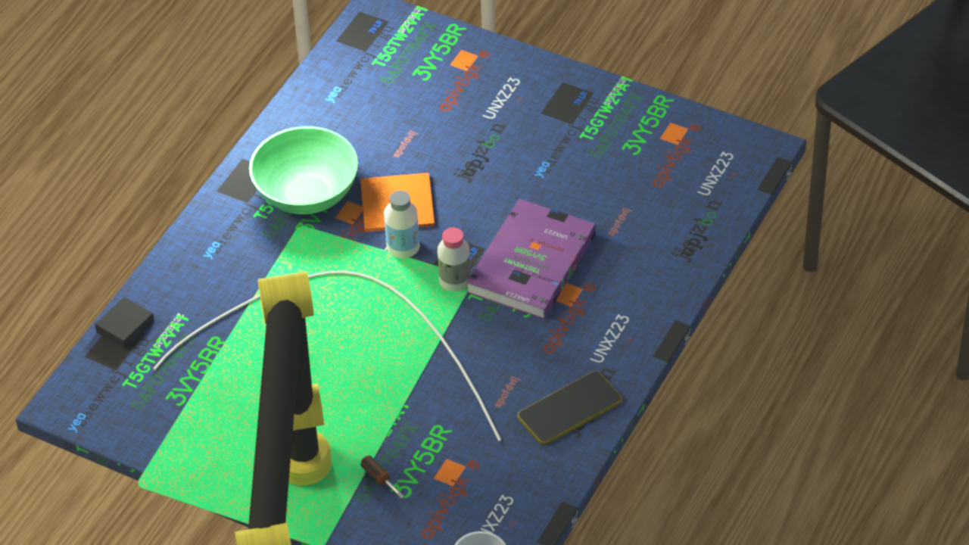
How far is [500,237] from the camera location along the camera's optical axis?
4136 mm

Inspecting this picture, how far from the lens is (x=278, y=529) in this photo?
3.351 metres

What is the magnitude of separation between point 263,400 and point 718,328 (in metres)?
1.948

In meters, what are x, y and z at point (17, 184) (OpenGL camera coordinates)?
(-0.932, 0.176, -5.576)

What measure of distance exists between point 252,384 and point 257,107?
178.6 cm

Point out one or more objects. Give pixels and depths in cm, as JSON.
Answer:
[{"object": "phone", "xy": [569, 408], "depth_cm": 393.8}, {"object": "bowl", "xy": [303, 169], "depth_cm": 426.2}]

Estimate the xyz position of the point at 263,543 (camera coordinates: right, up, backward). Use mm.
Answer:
(-265, -324, -3339)

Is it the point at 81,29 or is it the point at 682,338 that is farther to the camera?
the point at 81,29

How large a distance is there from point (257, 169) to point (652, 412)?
1212 millimetres

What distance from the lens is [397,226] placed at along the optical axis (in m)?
4.093

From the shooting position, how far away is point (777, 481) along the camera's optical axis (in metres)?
5.036

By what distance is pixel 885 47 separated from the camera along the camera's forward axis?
16.781 feet

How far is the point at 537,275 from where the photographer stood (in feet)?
13.398

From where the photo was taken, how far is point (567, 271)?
4090 mm

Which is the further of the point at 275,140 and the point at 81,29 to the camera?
the point at 81,29

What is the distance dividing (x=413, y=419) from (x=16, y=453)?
1410 mm

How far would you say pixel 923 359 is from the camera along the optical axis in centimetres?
521.6
